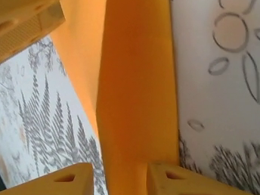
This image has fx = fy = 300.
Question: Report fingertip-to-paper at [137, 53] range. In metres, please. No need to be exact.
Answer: 0.04 m

